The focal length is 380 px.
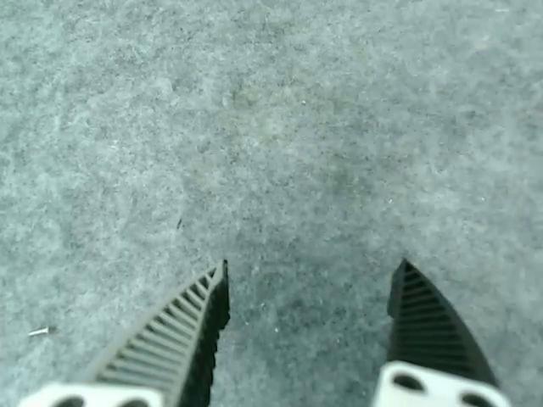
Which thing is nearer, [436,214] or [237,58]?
[436,214]

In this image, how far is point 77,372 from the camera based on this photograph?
0.479 feet

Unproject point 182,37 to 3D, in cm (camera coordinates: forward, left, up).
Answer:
(18.9, 4.3, 8.2)

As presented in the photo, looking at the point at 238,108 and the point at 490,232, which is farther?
the point at 238,108

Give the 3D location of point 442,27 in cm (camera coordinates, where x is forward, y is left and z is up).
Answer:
(18.3, -8.2, 8.4)

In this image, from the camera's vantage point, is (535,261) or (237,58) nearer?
(535,261)

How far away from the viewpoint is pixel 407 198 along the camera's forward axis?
160 mm

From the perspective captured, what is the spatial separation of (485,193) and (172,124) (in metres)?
0.138

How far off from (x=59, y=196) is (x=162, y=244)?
0.169 feet

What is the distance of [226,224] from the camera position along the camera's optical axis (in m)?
0.161

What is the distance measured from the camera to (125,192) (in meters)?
0.167

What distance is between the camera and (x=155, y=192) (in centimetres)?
16.6

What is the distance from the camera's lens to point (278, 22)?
0.189m

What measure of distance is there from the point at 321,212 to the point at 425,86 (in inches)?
3.00

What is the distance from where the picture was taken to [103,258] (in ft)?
0.521

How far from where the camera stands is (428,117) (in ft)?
0.558

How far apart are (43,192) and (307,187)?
4.53 inches

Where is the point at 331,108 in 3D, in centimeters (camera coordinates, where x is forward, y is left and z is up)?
(17.4, -2.8, 4.4)

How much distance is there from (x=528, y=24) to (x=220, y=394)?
214mm

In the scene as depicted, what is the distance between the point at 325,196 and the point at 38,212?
123 mm

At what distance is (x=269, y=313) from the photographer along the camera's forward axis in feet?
0.489
